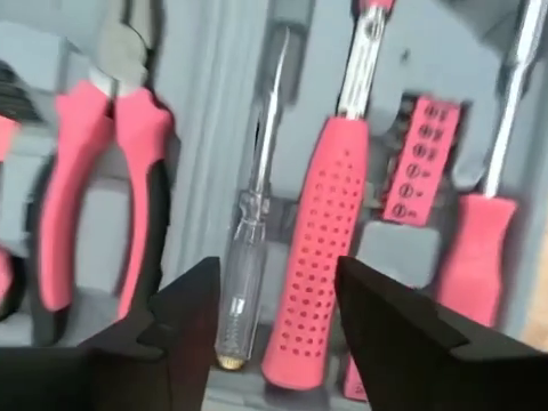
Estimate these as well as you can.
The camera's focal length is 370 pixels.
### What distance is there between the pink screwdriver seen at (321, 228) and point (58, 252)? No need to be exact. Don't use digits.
one hundred one millimetres

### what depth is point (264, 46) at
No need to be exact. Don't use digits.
one hundred thirty-six millimetres

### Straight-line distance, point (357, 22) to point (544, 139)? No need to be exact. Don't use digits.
eighty-one millimetres

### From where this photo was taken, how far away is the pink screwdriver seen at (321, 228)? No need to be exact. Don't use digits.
one hundred forty millimetres

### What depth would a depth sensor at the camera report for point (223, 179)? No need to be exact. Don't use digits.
one hundred thirty-eight millimetres

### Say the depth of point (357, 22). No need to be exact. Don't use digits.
one hundred forty-one millimetres

